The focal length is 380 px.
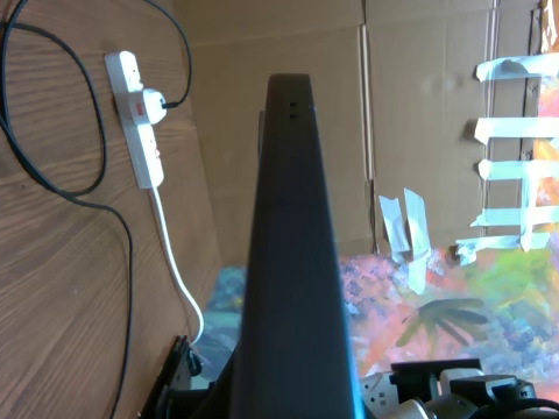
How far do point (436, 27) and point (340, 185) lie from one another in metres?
0.45

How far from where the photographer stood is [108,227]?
1.676ft

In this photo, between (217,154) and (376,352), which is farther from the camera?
(376,352)

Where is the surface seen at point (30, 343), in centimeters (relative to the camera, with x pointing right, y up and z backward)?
(-23.1, -12.5, -35.5)

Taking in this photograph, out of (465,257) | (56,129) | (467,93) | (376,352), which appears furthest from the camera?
(376,352)

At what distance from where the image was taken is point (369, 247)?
108.0 centimetres

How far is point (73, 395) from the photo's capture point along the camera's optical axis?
40.5cm

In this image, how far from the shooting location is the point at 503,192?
101.3cm

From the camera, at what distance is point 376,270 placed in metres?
1.11

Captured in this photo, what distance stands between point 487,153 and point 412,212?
246mm

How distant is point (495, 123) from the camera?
951mm

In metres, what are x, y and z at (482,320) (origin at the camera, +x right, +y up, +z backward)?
(0.633, -0.346, -1.151)

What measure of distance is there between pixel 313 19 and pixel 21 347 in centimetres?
85.2

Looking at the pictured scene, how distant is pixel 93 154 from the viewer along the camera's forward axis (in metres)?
0.49

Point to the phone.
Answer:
(294, 233)

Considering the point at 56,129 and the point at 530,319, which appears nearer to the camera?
the point at 56,129

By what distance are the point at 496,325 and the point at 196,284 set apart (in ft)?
3.08

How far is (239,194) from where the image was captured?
41.01 inches
